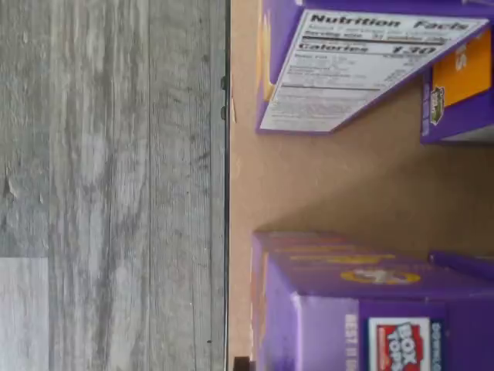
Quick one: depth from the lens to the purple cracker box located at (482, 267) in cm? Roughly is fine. About 23 centimetres
